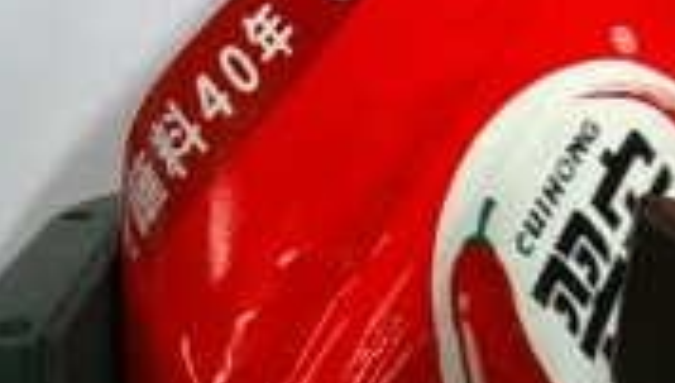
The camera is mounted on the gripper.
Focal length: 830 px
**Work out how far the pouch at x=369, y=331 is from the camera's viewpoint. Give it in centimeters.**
10.9 cm.

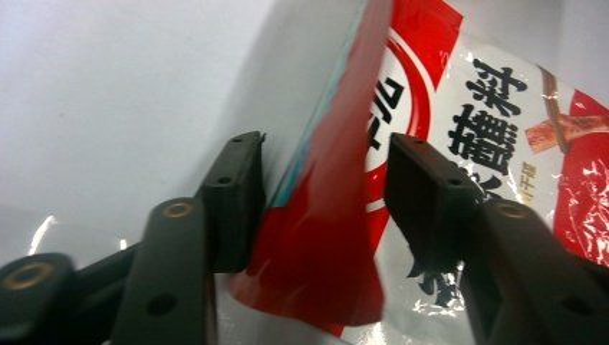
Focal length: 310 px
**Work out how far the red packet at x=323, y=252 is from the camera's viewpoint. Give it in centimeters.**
7.9 cm.

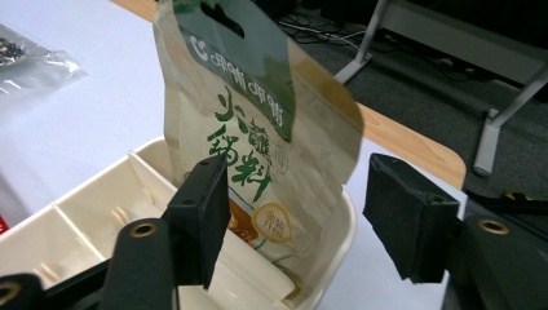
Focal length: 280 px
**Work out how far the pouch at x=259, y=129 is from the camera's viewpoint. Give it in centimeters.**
12.9 cm.

